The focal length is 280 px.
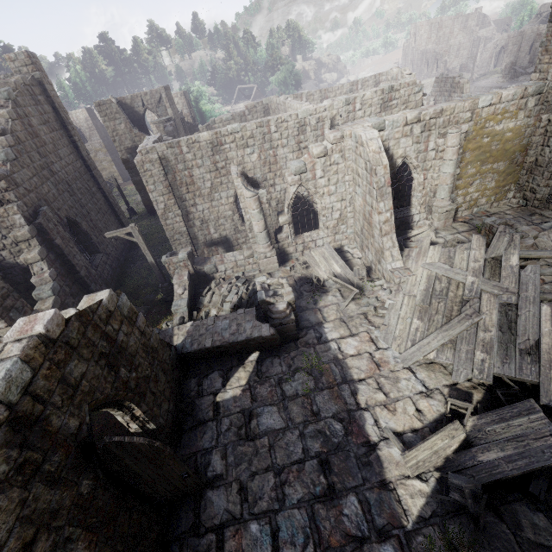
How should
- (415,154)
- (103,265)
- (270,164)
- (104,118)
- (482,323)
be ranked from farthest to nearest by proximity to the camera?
(104,118), (103,265), (270,164), (415,154), (482,323)

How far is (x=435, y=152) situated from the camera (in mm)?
13727

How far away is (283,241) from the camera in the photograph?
15172 millimetres

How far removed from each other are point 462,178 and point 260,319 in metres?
13.1

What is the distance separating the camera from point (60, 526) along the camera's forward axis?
443 centimetres

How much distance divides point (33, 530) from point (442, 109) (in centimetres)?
1800

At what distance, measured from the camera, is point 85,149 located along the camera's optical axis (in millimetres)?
20234

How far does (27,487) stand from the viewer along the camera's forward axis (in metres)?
4.08

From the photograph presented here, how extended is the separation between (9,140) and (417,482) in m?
20.6

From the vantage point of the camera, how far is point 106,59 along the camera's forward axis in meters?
73.4

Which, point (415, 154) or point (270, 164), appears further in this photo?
point (270, 164)

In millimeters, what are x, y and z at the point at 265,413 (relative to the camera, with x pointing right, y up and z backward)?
(-354, -4521, -9070)

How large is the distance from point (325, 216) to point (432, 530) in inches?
487

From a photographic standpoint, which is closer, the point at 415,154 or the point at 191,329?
the point at 191,329

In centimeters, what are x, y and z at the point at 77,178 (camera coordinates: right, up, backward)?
(-1318, 649, -1830)

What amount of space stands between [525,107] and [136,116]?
32753mm

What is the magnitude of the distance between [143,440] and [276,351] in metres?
5.92

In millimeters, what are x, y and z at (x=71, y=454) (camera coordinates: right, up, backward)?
(-3676, -3212, -4953)

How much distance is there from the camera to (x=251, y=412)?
362 inches

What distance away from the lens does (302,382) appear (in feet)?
31.8

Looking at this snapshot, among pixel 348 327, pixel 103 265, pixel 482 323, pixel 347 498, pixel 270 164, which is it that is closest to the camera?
pixel 347 498

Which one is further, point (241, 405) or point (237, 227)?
point (237, 227)

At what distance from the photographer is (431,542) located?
6.07 metres
